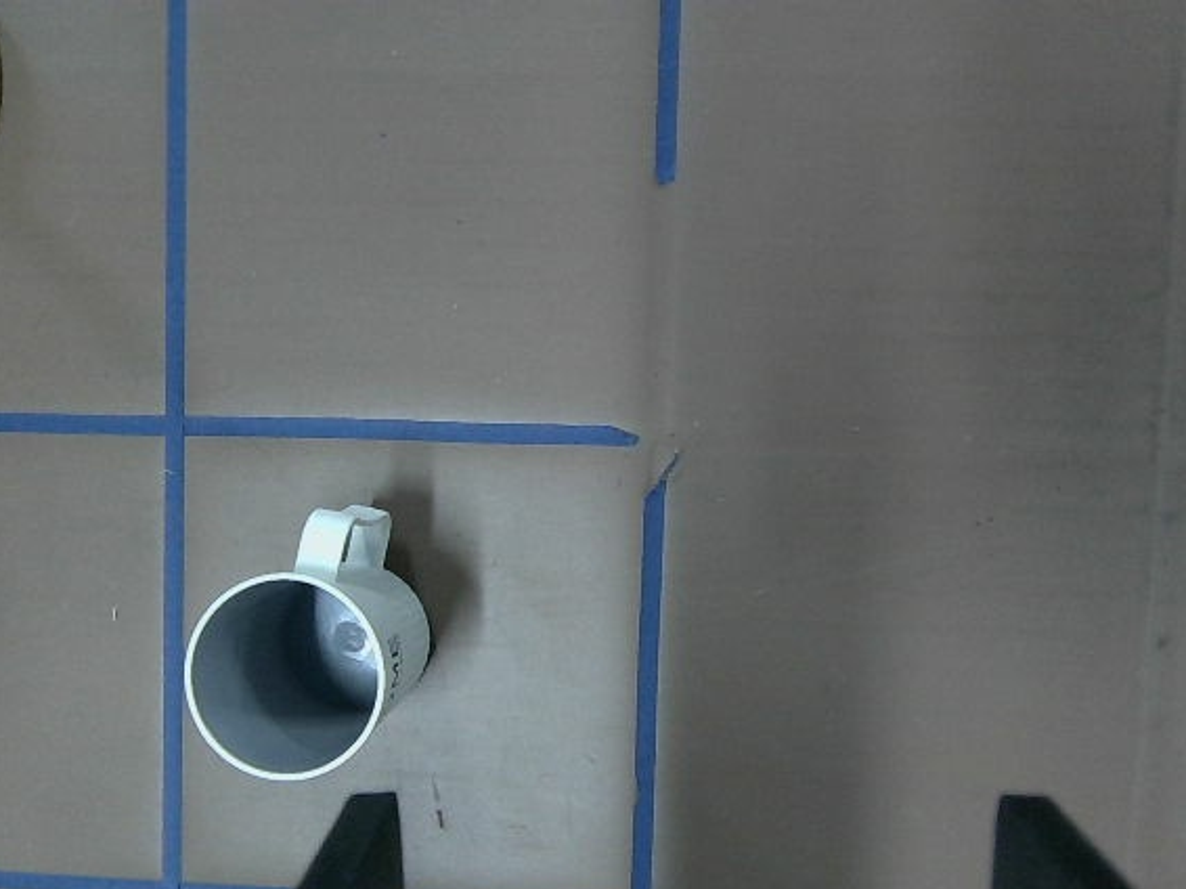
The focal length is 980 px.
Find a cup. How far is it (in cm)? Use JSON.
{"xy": [300, 659], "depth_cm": 47.4}
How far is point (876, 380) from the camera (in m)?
0.457
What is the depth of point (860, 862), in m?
0.471
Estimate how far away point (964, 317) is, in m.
0.454
